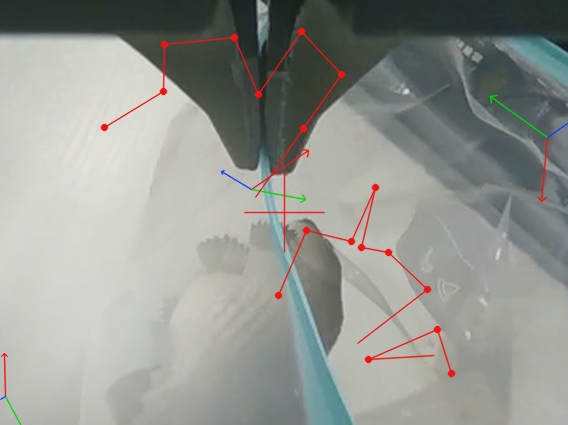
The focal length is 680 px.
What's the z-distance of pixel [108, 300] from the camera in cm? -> I'd estimate 33 centimetres.
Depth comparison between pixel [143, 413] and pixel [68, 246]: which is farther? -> It's pixel [68, 246].
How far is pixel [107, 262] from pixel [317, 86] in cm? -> They're about 25 centimetres apart.
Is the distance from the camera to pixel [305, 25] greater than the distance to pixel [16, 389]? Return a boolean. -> False
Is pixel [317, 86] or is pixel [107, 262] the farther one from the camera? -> Pixel [107, 262] is farther.
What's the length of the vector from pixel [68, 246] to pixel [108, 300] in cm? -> I get 3 centimetres.
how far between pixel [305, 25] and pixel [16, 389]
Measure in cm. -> roughly 27 centimetres
